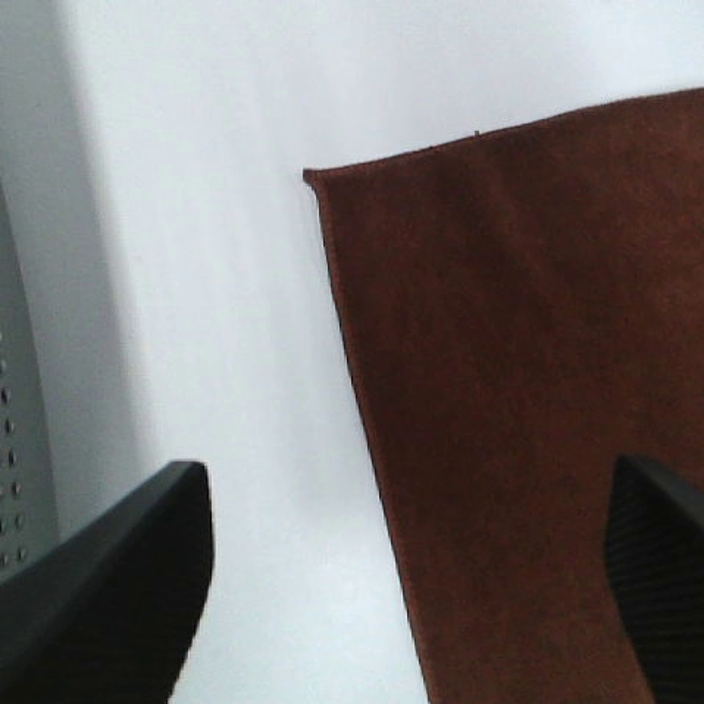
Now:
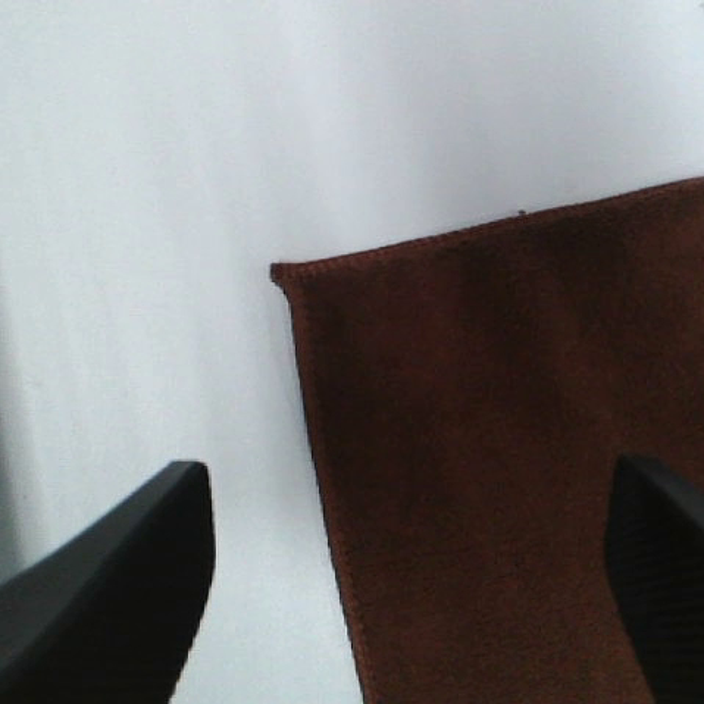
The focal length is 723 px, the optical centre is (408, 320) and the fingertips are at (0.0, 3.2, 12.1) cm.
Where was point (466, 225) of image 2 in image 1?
[439, 142]
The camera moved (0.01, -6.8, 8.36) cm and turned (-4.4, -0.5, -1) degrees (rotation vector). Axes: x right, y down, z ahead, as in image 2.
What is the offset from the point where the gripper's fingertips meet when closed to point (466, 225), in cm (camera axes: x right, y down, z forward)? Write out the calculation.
In image 1: (439, 142)
Lens distortion: small
Corrected for the turn = (439, 142) rotated by (4.4, 0.5, 1) degrees = (450, 82)
Parallax in y = 82 - 225 = -143 px
Pixels from centre = 82 - 320 = -238 px
Depth = (focal length * move down - pixels from centre * move ahead) / parallax = (723 * (-6.8) - (-238) * 8.36) / (-143) = (-4916.4 - (-1989.68)) / (-143) = -2926.72 / (-143) = 20.5 cm
Right of the camera = (x - centre x) * depth / focal length = (466 - 408) * 20.5 / 723 = 1.6 cm
Down from the camera = (y - centre y) * depth / focal length = (225 - 320) * 20.5 / 723 = -2.7 cm
Offset = (right, down, depth) - fingertips = (1.6, -2.7, 20.5) - (0.0, 3.2, 12.1) = (1.6, -5.9, 8.4) cm
Between the fingers? no
